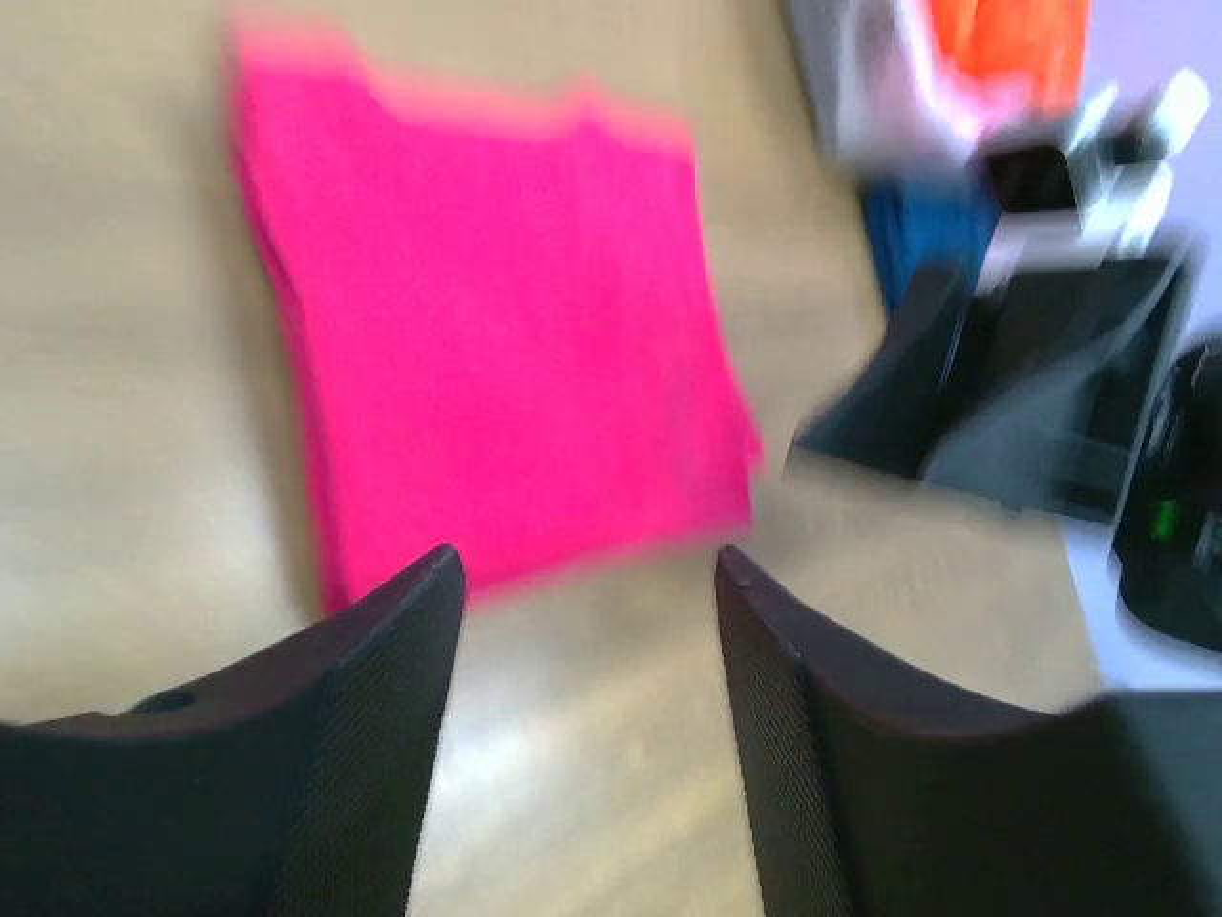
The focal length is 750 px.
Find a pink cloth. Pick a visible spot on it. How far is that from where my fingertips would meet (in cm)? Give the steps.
Where the fingertips would meet: pixel (583, 562), depth ≈ 14.9 cm
Pink cloth: pixel (520, 392), depth ≈ 30.5 cm
Forward = object depth - fingertip depth = 30.5 - 14.9 = 15.6 cm
Right of the fingertips ≈ -3.3 cm
Down from the fingertips ≈ -4.9 cm
Total distance = √(forward² + right² + down²) = √(15.6² + (-3.3)² + (-4.9)²) = 16.7 cm
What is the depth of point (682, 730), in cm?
36.5
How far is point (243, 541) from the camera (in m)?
0.249
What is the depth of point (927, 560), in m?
0.557
